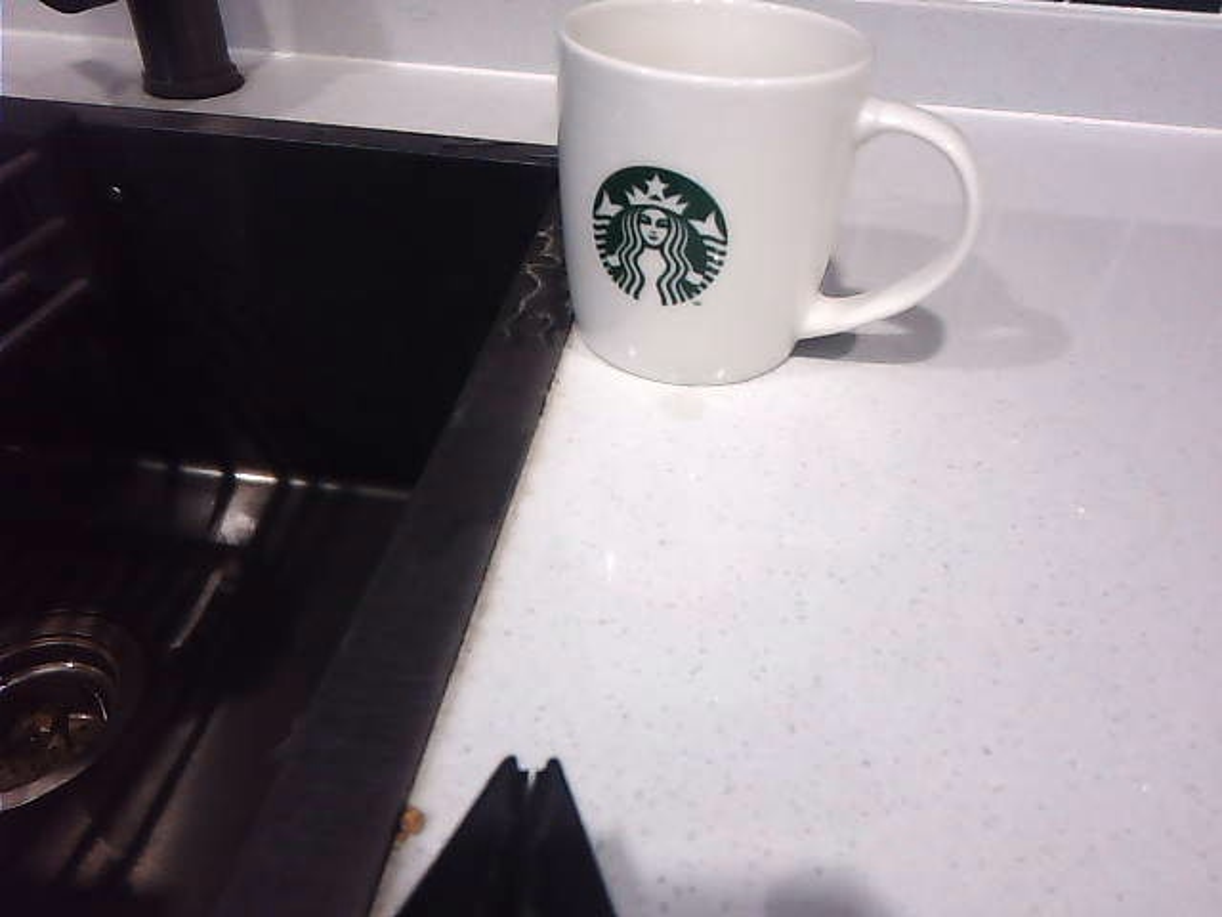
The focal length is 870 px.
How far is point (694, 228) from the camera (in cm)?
23.2
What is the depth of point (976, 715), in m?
0.181
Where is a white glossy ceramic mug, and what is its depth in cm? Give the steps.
Pixel: (707, 191)
Endpoints: (560, 192), (980, 192)
Size in the image = 980 - 560 = 420 px
Physical size ≈ 11.5 cm
Depth = focal length · physical size / size in the image = 870 · 11.5 / 420 = 23.8 cm
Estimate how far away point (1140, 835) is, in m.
0.162
